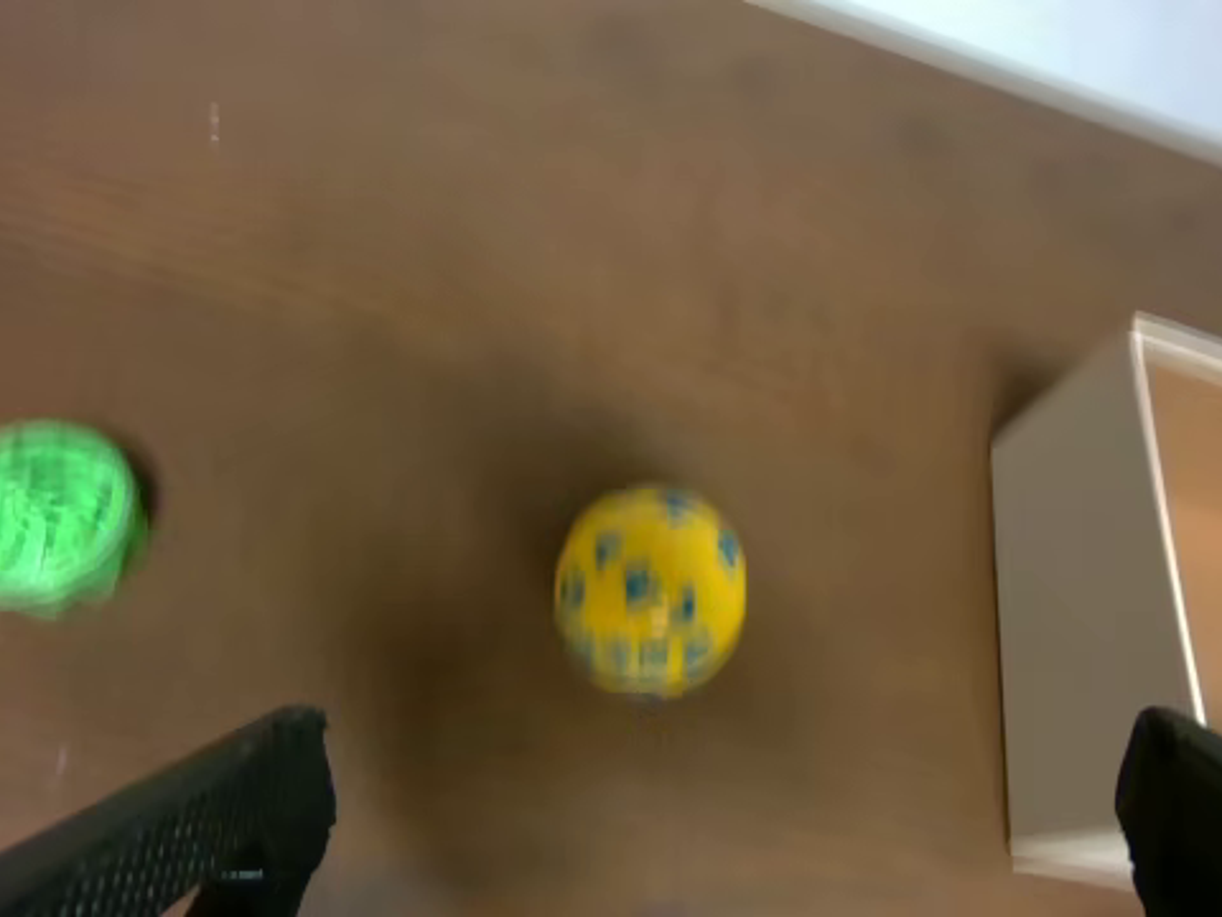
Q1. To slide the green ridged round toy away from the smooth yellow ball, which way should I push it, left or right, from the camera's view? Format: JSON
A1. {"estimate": "left"}

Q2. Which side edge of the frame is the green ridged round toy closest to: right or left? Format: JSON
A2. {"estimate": "left"}

